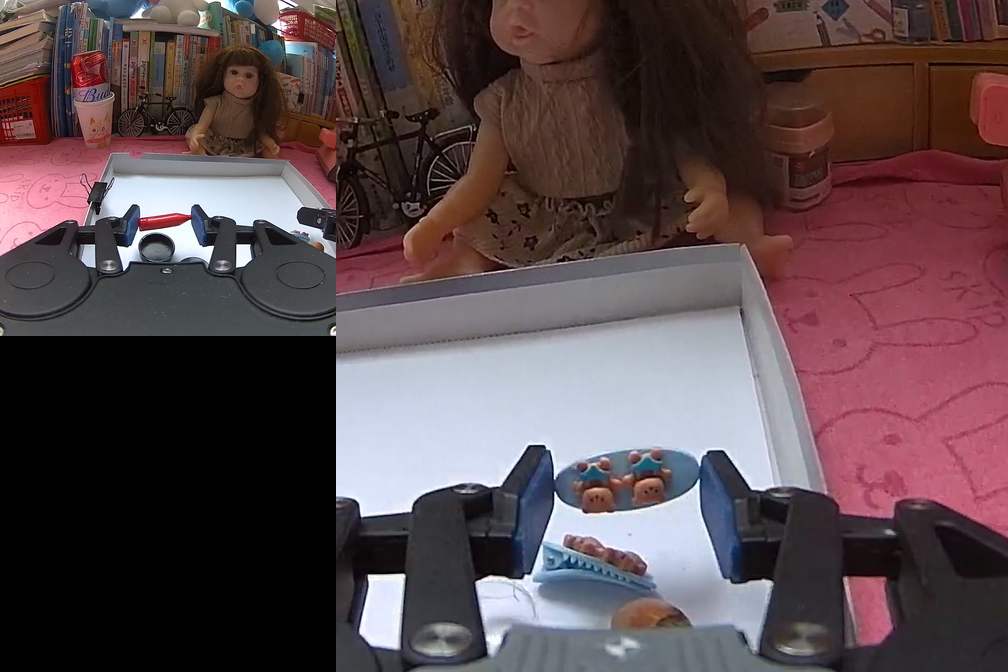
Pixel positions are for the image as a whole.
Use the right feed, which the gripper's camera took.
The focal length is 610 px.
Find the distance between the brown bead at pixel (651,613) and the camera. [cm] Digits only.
15.5
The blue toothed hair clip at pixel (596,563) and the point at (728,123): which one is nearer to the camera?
blue toothed hair clip at pixel (596,563)
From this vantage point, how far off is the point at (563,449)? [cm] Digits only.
23.2
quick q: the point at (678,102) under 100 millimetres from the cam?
no
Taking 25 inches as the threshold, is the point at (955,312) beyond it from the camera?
no
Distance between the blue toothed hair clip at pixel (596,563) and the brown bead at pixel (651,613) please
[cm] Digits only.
2.6
